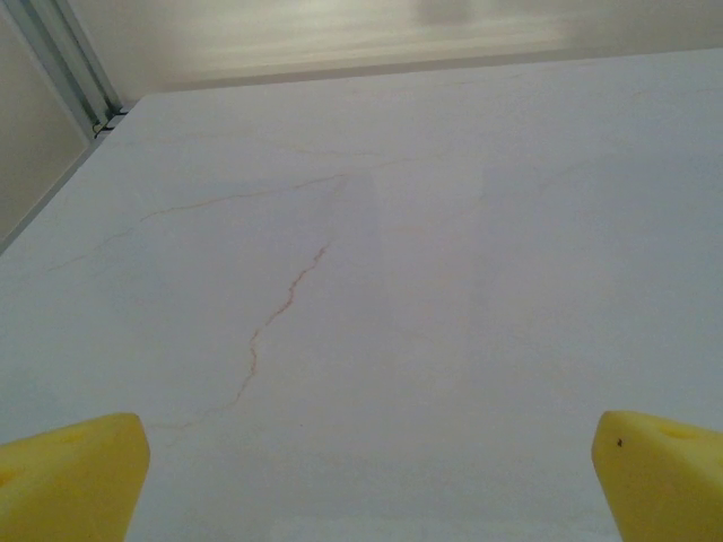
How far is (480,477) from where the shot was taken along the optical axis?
154 mm

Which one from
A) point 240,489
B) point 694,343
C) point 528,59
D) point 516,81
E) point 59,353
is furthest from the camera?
point 528,59

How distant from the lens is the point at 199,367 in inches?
7.84

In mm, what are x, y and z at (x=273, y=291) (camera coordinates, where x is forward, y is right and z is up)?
(226, -45, -11)

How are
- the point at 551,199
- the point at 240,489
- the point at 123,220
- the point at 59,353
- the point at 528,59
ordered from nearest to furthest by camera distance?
the point at 240,489 → the point at 59,353 → the point at 551,199 → the point at 123,220 → the point at 528,59

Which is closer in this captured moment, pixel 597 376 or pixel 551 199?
pixel 597 376

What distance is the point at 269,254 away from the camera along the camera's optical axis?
0.246m

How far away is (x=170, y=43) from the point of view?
1.357 ft

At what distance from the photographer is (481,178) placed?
0.273 m

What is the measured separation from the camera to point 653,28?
1.240 feet

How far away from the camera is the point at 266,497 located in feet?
0.516

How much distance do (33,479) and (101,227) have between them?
250 mm

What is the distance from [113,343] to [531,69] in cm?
36.8

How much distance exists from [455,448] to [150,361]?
140 millimetres

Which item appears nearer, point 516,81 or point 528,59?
point 516,81

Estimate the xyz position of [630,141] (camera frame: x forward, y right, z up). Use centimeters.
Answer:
(28.3, 17.3, 8.3)

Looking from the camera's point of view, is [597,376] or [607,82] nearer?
[597,376]

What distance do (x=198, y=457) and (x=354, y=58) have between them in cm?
36.6

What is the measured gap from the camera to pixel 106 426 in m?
0.090

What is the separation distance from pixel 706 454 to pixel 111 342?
229 mm

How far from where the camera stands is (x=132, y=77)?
43.9 centimetres

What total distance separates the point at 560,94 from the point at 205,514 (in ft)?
1.154

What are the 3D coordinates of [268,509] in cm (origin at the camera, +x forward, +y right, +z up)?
(15.4, -3.3, -8.4)
